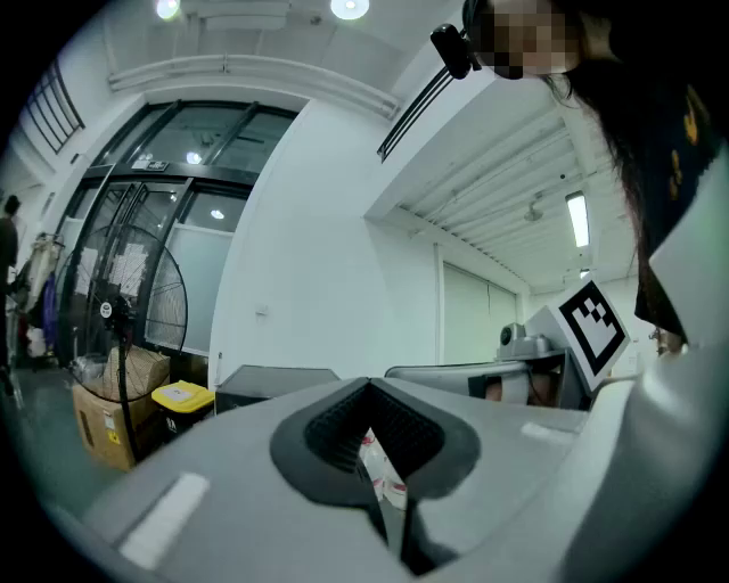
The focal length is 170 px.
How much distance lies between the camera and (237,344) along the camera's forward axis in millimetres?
1098

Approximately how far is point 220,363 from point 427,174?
1.897m

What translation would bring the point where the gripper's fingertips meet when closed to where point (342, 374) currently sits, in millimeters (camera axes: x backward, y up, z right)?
(-1301, -642, -225)

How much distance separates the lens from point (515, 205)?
1469 millimetres

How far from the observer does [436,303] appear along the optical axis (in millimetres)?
2056

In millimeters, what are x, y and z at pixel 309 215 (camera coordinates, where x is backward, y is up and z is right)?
(-1505, 752, -552)

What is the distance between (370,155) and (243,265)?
7.135 ft

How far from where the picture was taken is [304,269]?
1423 mm

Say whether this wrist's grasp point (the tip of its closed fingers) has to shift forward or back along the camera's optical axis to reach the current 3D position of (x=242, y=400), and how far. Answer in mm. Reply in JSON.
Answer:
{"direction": "forward", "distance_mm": 395}

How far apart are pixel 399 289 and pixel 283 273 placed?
3.799 ft

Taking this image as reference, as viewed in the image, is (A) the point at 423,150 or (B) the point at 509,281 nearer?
(A) the point at 423,150

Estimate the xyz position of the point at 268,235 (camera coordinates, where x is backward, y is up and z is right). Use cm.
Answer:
(-132.1, 51.4, -85.4)

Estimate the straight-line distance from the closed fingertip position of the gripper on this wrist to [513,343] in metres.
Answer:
0.119

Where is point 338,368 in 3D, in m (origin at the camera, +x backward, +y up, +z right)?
(-1.410, -0.641, -0.245)

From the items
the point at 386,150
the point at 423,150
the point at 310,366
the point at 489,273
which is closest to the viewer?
the point at 423,150

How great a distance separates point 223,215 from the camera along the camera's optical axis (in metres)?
1.475

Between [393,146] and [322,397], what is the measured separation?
2.547m

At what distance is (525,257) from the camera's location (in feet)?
8.081

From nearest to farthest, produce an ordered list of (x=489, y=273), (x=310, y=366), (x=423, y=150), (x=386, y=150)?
(x=423, y=150), (x=310, y=366), (x=386, y=150), (x=489, y=273)

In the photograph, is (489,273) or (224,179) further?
(489,273)

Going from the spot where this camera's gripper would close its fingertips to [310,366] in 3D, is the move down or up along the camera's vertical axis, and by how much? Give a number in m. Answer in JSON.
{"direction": "down", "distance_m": 0.535}

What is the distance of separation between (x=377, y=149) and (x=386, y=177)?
4.215 ft

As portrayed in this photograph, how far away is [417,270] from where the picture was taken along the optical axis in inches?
78.60

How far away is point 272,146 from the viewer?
1.821 m

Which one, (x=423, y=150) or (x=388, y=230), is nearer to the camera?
(x=423, y=150)

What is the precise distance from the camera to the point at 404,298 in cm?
184.0

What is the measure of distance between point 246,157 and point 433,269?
9.622ft
